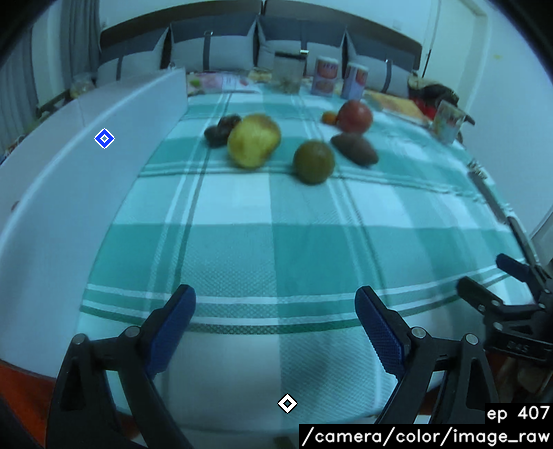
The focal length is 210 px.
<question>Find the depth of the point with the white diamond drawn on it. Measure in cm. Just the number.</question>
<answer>10.6</answer>
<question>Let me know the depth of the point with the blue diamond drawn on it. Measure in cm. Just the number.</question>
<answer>14.8</answer>
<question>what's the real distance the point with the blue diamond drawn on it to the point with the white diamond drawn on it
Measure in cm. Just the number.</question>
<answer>27.5</answer>
